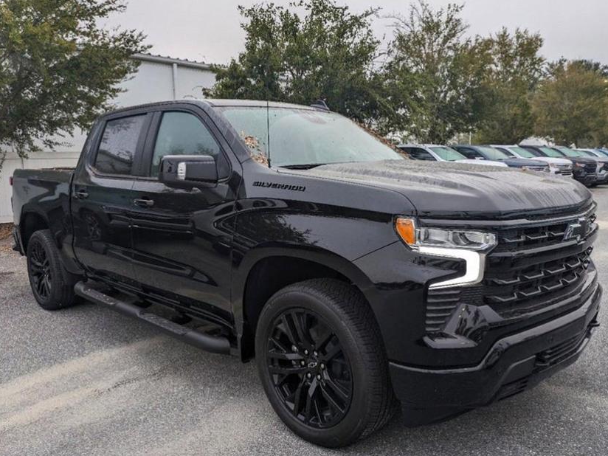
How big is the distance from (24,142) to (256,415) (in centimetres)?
904

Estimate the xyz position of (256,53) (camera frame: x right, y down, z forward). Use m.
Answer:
(-1.09, -3.99, 12.33)

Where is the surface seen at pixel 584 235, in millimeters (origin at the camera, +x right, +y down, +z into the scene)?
(1484, 41, 2849)

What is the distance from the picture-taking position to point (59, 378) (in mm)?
3717

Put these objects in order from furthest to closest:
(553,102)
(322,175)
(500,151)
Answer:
(553,102) > (500,151) > (322,175)

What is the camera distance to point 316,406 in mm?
2784

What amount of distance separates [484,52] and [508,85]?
260cm

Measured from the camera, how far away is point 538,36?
27673 mm

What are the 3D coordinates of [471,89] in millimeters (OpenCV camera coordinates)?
(7310, -6050, 23595)

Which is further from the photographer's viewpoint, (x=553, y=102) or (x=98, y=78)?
(x=553, y=102)

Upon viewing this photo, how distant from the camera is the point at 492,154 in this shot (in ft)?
60.8

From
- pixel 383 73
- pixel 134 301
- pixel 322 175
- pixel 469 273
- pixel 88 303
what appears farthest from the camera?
pixel 383 73

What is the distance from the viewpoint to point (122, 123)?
4.28 metres

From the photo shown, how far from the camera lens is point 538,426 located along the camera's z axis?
2967 millimetres

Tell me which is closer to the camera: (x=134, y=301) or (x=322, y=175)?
(x=322, y=175)

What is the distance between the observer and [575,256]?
2.80 meters

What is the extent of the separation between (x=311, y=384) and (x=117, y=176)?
7.40 ft

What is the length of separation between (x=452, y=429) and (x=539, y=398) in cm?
69

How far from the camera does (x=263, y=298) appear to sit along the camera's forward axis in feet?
10.3

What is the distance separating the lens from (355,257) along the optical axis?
8.09ft

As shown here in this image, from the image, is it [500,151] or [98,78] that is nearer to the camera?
[98,78]

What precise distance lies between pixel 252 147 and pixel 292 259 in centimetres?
77

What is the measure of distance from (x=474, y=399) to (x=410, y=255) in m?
0.70
